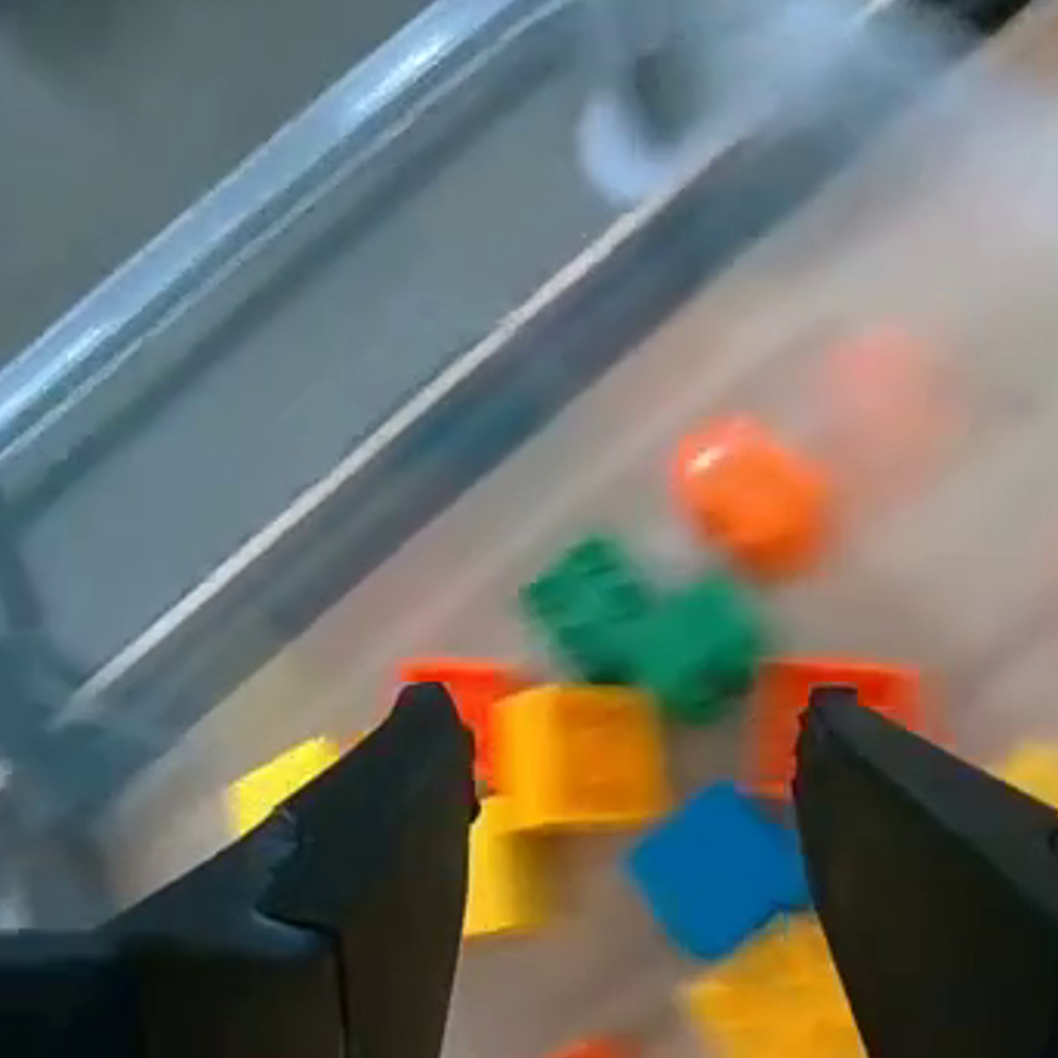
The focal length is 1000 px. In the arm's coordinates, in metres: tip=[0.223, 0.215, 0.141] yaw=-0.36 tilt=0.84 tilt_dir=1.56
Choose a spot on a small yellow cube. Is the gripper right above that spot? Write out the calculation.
Small yellow cube: at (1053, 766)
Where the gripper would land: (818, 879)
Gap right in the image ≈ 0.052 m
Gap up in the image ≈ 0.015 m
Image right, in the arm's axes = (cos(yaw), sin(yaw)) = (cos(-0.36), sin(-0.36)) = (0.936, -0.352)
Image up, in the arm's axes = (-sin(yaw), cos(yaw)) = (0.352, 0.936)
Move = gap right · image right + gap up · image up = 0.052 · (0.936, -0.352) + 0.015 · (0.352, 0.936) = (0.054, -0.004) m
New position = tip + move = (0.223, 0.215) + (0.054, -0.004) = (0.277, 0.211) m
Length of the move = √(0.054² + (-0.004)²) = 0.054 m
Lined up (within 0.02 m)? 0.054 ≥ 0.02, so no
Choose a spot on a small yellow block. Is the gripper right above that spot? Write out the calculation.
Small yellow block: at (251, 788)
Where the gripper would land: (818, 879)
Gap right in the image ≈ -0.142 m
Gap up in the image ≈ 0.026 m
Image right, in the arm's axes = (cos(yaw), sin(yaw)) = (cos(-0.36), sin(-0.36)) = (0.936, -0.352)
Image up, in the arm's axes = (-sin(yaw), cos(yaw)) = (0.352, 0.936)
Move = gap right · image right + gap up · image up = -0.142 · (0.936, -0.352) + 0.026 · (0.352, 0.936) = (-0.124, 0.074) m
New position = tip + move = (0.223, 0.215) + (-0.124, 0.074) = (0.099, 0.289) m
Length of the move = √((-0.124)² + 0.074²) = 0.144 m
Lined up (within 0.02 m)? 0.144 ≥ 0.02, so no
